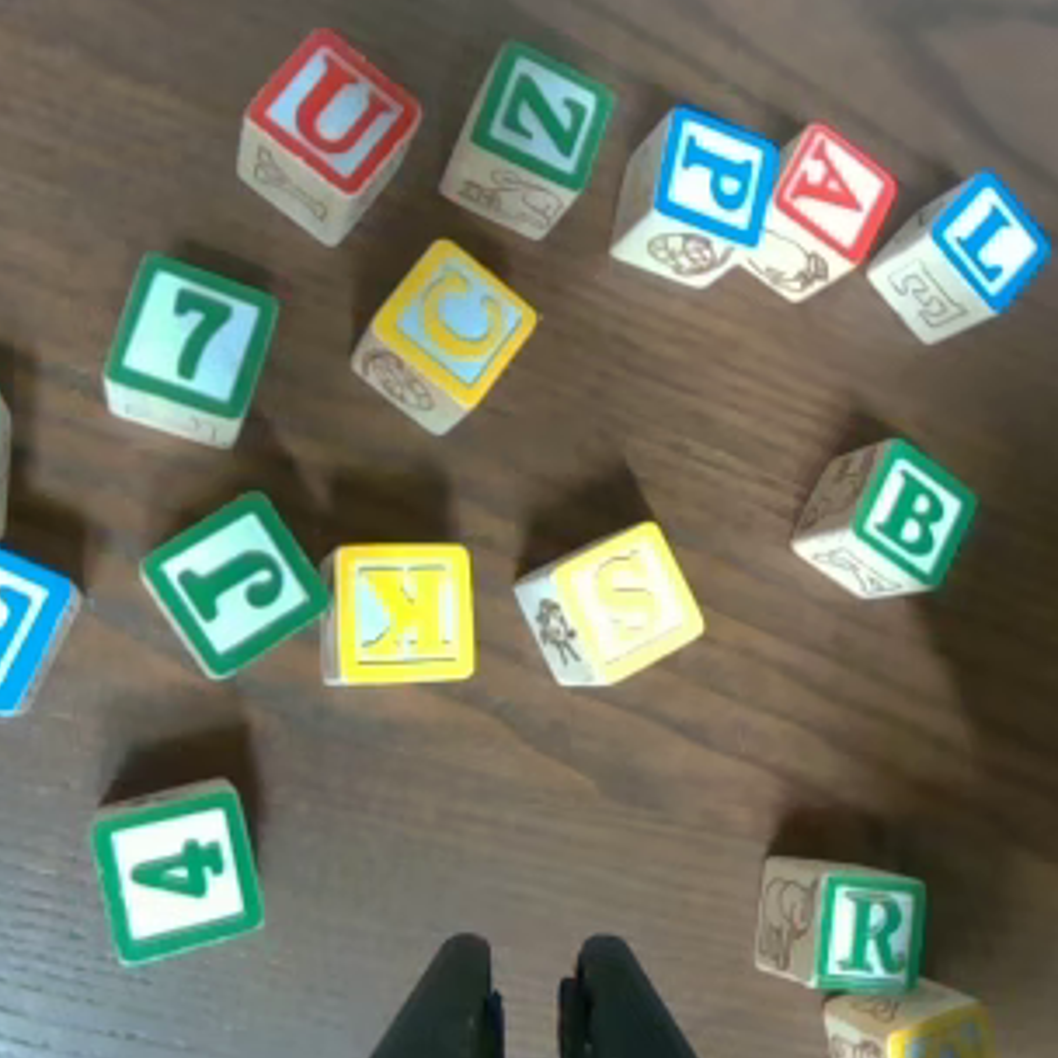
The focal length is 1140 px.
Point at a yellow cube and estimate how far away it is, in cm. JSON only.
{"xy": [401, 603], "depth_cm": 24.9}
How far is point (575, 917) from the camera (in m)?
0.288
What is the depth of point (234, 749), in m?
0.265
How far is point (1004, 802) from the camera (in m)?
0.329
